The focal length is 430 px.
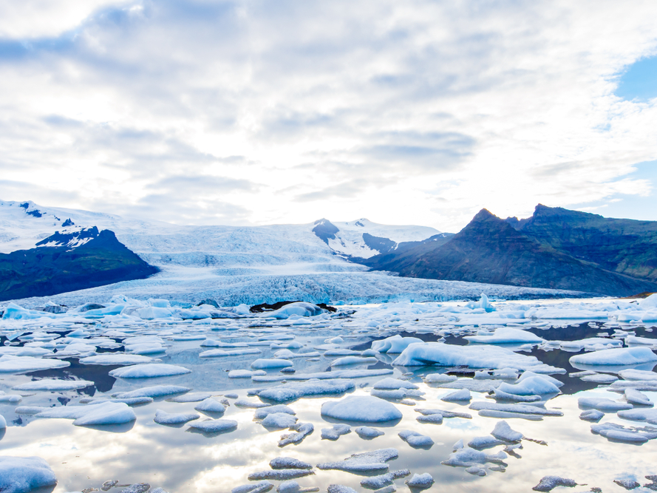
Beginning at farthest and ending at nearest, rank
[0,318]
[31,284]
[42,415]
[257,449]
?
[31,284] → [0,318] → [42,415] → [257,449]

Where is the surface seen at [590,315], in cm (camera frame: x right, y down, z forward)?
(1033, 274, 1673)

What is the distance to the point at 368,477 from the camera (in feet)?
8.57

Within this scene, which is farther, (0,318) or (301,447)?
(0,318)

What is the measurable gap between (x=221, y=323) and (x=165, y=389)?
12.7m

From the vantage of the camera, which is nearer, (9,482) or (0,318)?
(9,482)

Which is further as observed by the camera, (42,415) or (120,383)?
(120,383)

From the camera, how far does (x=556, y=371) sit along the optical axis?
19.4 ft

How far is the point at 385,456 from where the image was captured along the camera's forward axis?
9.60ft

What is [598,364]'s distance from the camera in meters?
6.46

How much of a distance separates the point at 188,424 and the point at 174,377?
2.62 meters

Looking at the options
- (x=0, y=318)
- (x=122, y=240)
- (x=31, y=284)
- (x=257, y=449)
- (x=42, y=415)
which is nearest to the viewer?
(x=257, y=449)

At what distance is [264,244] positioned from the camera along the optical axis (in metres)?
60.9

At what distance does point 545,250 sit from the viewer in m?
64.3

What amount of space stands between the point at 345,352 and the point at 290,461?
217 inches

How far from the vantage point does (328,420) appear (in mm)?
3957

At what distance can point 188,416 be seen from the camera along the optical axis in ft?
13.2

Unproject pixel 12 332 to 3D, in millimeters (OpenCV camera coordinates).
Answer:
(-10312, 2828, 14240)

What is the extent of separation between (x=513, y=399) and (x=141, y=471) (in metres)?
3.57

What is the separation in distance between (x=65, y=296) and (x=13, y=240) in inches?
1192

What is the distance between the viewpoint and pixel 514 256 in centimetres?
6482

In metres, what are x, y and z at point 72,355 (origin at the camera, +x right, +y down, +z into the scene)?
(-5.02, 2.15, 8.55)

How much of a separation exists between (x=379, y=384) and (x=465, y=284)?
115 feet
